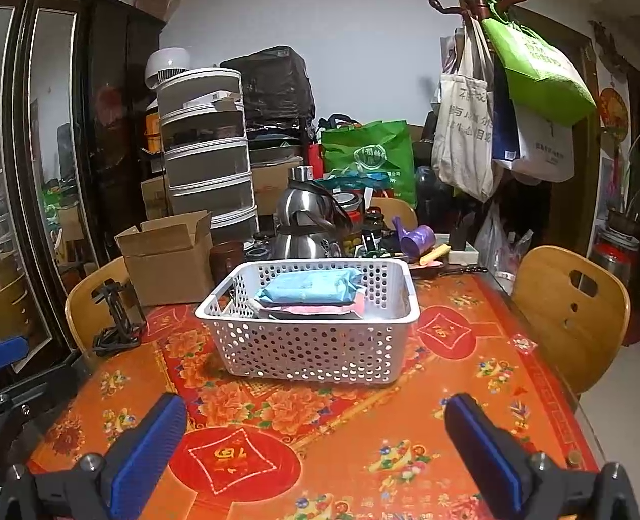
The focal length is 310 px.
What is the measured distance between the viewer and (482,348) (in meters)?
0.469

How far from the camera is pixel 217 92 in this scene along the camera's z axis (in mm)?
657

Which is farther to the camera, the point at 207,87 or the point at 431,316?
the point at 207,87

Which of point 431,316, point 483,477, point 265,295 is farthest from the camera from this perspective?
point 431,316

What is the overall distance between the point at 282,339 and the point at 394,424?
0.184 m

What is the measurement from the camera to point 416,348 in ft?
1.601

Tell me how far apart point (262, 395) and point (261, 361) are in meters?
0.054

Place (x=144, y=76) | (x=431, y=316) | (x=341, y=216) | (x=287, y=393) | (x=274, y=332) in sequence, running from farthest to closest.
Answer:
1. (x=144, y=76)
2. (x=341, y=216)
3. (x=431, y=316)
4. (x=287, y=393)
5. (x=274, y=332)

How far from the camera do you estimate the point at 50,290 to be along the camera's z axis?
0.728m

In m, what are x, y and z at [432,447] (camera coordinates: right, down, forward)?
(0.139, 0.221, 0.304)

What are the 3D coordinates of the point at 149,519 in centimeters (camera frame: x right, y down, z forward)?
(-19.5, 28.3, 21.5)

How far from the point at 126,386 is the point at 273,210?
2.982 ft

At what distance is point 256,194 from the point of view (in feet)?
3.933

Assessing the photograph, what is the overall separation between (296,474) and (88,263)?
1872 millimetres

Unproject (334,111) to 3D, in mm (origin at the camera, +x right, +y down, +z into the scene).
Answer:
(76, -765, 1451)

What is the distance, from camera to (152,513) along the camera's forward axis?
0.223m

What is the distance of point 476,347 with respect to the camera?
473 millimetres

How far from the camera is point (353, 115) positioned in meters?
1.455

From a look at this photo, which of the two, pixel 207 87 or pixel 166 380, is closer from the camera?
pixel 166 380

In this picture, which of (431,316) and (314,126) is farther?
(314,126)

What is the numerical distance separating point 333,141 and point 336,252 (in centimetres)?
77.9

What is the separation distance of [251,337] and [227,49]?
1.667m

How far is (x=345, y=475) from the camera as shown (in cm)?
28.4
